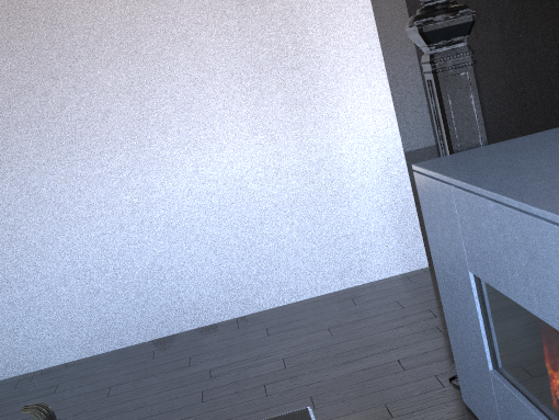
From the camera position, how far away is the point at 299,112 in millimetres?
5197

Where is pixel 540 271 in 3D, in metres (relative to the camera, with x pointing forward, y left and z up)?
(2.01, -0.55, -0.13)

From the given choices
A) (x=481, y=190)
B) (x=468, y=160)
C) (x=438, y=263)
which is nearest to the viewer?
(x=481, y=190)

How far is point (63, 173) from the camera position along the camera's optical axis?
5.13m

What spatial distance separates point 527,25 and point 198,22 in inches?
124

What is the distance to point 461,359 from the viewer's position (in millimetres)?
3072

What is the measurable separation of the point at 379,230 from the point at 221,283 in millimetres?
903

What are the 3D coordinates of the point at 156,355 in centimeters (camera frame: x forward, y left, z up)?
(492, 62, -73)

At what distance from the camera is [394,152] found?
17.3ft

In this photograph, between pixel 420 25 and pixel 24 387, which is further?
pixel 24 387

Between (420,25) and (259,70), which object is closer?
(420,25)

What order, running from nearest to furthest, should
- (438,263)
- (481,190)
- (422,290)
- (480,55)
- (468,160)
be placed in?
1. (481,190)
2. (468,160)
3. (438,263)
4. (422,290)
5. (480,55)

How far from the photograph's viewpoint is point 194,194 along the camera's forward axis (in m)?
5.20

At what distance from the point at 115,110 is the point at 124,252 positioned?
2.41 feet

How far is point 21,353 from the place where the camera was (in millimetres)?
5227

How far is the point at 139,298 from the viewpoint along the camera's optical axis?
524cm

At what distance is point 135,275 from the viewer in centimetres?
523

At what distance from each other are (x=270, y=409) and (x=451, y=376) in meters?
0.71

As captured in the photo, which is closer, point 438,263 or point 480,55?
point 438,263

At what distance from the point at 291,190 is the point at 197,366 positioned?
46.5 inches

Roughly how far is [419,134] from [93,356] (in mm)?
6725

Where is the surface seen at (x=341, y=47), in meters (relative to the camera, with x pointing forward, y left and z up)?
(5.17, -0.33, 0.85)

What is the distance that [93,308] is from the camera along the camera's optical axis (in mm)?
5231
